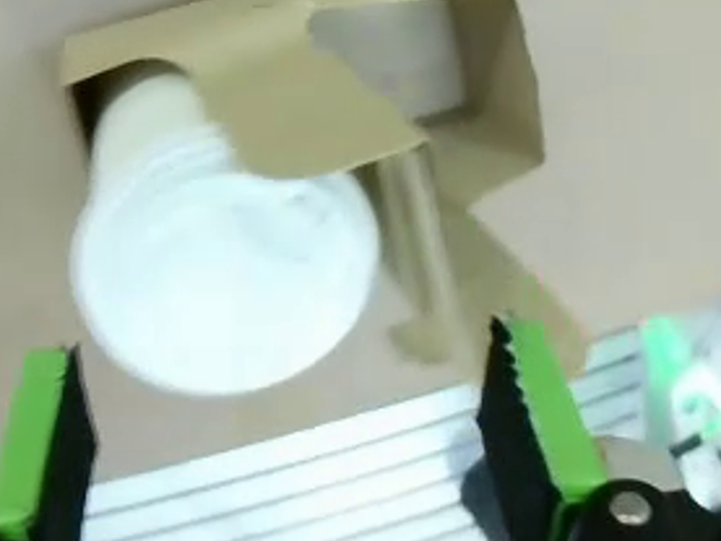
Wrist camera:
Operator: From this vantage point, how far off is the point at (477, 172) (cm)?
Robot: 41.9 cm
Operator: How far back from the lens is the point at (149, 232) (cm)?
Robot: 25.7 cm
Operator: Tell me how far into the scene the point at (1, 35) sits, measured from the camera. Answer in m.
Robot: 0.382 m
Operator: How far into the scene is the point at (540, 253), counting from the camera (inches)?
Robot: 20.2 in
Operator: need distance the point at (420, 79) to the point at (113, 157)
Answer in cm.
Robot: 21.3 cm
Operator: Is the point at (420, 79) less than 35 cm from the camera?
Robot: No
